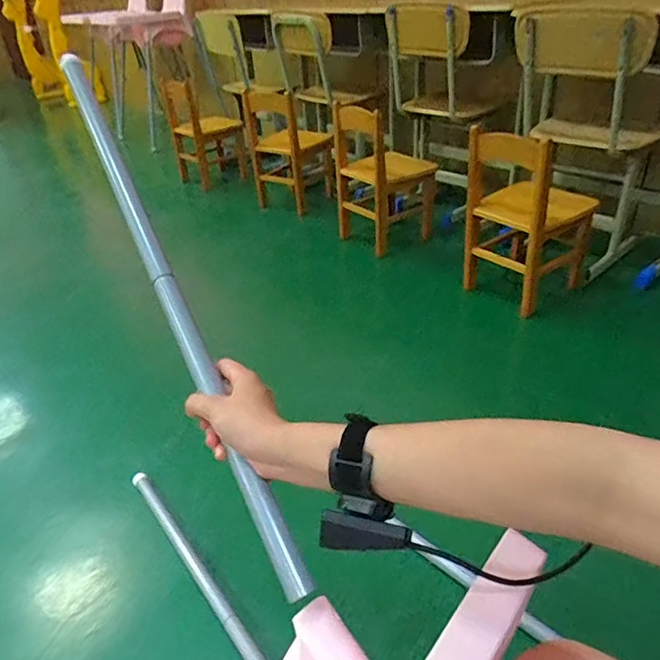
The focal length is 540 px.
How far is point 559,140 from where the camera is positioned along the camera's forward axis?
1.70 metres

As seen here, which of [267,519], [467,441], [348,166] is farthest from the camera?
[348,166]

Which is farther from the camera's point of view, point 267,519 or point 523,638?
point 523,638

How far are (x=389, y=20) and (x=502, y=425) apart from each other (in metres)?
2.05

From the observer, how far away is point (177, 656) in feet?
2.76

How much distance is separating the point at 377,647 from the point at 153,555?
1.393ft

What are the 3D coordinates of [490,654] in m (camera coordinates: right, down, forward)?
(0.124, 0.251, 0.418)

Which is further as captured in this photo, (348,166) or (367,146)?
(367,146)

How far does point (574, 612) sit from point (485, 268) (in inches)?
46.01

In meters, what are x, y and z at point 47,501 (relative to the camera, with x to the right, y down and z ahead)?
(-0.641, 0.389, 1.229)

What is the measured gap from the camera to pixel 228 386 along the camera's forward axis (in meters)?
0.53

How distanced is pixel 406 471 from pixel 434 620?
0.63 m

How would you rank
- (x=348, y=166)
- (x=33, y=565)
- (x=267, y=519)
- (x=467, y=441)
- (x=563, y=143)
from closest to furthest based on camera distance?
(x=467, y=441)
(x=267, y=519)
(x=33, y=565)
(x=563, y=143)
(x=348, y=166)

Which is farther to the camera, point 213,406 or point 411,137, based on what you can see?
point 411,137

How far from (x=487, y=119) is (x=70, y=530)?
1.94 metres

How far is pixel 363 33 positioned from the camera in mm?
2164

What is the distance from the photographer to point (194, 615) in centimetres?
88.2

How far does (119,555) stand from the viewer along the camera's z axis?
98.0cm

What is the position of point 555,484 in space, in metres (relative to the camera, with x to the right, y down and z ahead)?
(0.141, 0.097, 0.339)

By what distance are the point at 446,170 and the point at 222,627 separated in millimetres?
2010

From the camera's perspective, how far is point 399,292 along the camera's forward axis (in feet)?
6.66

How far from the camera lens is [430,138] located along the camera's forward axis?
2.40 m

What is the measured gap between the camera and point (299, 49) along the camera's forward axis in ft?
7.87
